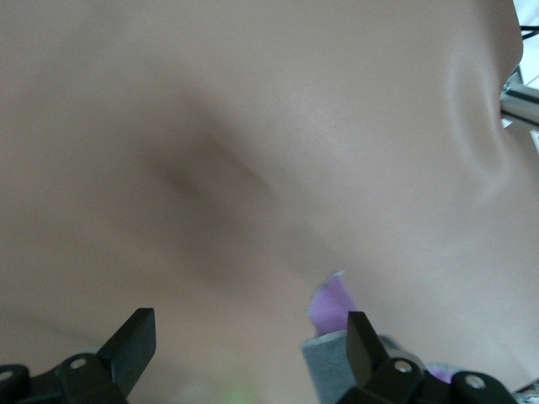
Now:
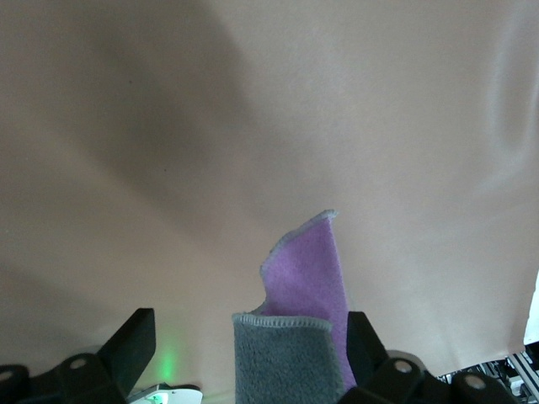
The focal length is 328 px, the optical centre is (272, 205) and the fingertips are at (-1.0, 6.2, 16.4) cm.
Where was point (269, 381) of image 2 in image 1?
[334, 374]
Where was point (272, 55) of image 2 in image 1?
[287, 145]
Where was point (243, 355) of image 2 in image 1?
[314, 366]
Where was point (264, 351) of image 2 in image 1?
[326, 358]
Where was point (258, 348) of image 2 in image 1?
[322, 358]
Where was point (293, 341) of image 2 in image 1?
[342, 345]
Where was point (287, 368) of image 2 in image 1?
[343, 363]
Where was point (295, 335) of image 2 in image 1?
[342, 341]
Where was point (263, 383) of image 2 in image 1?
[330, 377]
